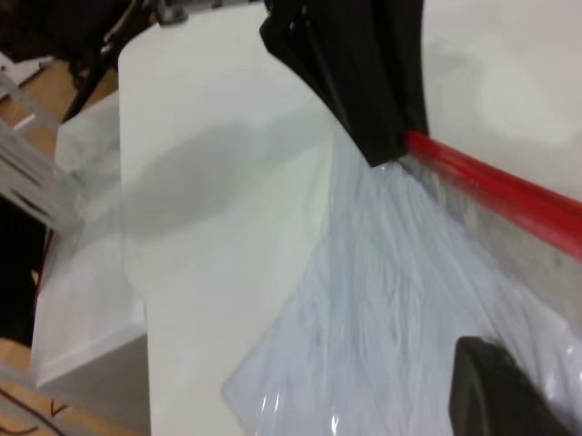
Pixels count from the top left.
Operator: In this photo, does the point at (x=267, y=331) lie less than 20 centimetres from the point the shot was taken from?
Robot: nope
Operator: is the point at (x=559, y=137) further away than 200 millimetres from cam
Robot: yep
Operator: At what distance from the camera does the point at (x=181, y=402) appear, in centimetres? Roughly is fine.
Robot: 42 centimetres
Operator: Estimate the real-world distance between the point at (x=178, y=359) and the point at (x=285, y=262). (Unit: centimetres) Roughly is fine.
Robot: 12 centimetres
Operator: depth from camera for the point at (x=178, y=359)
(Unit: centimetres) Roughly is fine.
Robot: 44 centimetres
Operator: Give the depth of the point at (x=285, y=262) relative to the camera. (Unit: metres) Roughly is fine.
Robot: 0.44 metres
